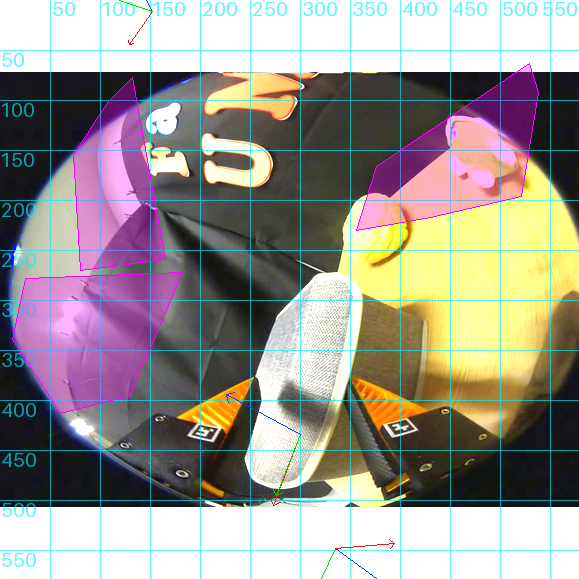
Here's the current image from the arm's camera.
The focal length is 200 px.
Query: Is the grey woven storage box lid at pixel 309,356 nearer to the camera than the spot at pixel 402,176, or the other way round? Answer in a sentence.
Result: Weighing the spot at pixel 402,176 against the grey woven storage box lid at pixel 309,356 for camera distance, the nearer is the grey woven storage box lid at pixel 309,356.
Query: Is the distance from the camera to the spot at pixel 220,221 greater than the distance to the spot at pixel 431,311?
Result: yep
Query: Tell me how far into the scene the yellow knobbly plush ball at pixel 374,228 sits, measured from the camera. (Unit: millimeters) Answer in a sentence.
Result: From the lens, the yellow knobbly plush ball at pixel 374,228 is about 322 millimeters away.
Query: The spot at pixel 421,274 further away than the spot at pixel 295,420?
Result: yep
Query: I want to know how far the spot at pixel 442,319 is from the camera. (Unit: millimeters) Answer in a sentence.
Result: The depth of the spot at pixel 442,319 is 210 millimeters.
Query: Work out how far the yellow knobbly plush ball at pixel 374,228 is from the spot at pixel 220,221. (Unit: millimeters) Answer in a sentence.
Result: Measured point to point, the yellow knobbly plush ball at pixel 374,228 and the spot at pixel 220,221 are 928 millimeters apart.
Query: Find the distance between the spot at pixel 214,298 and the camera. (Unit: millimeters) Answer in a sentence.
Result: Looking through the camera, the spot at pixel 214,298 is about 875 millimeters away.
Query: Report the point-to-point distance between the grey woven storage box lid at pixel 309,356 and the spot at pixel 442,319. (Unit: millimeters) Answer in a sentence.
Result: The Euclidean distance from the grey woven storage box lid at pixel 309,356 to the spot at pixel 442,319 measures 206 millimeters.
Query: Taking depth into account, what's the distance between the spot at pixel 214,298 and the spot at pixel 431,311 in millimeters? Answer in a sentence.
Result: The direct distance between the spot at pixel 214,298 and the spot at pixel 431,311 works out to 849 millimeters.
